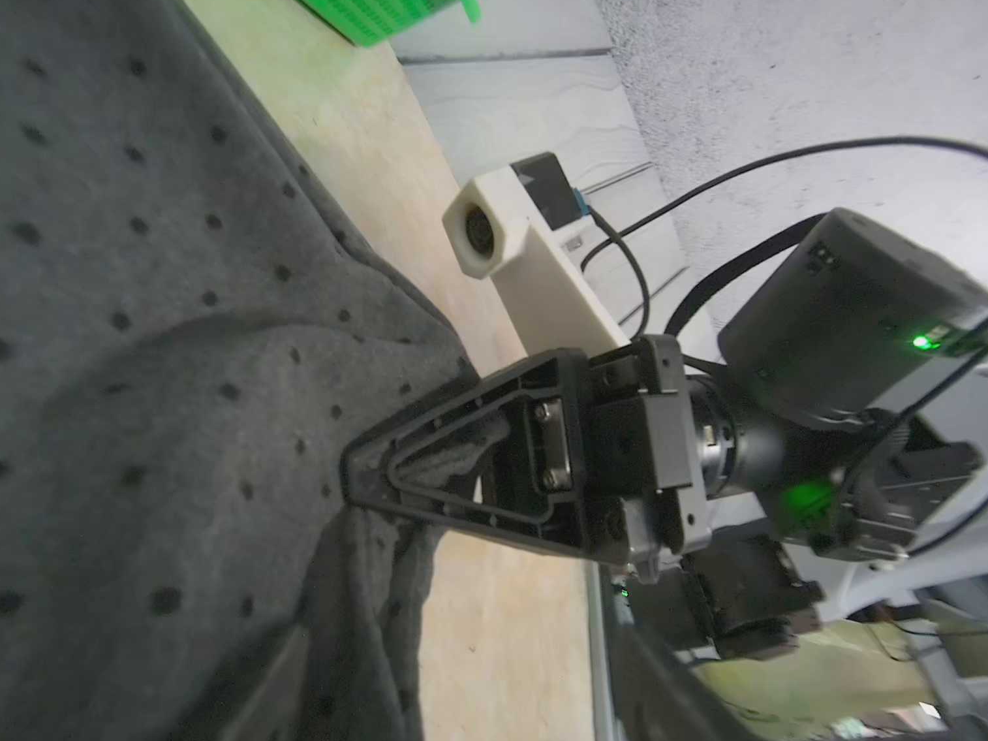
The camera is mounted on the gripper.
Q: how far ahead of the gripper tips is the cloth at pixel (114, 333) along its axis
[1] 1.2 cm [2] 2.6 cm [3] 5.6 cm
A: [2]
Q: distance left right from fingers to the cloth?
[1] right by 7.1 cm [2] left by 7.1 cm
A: [2]
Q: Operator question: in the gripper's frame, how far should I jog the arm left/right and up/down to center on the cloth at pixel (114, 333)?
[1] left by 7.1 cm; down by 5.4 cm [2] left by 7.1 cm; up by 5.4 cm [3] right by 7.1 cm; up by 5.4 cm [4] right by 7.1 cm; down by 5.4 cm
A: [2]
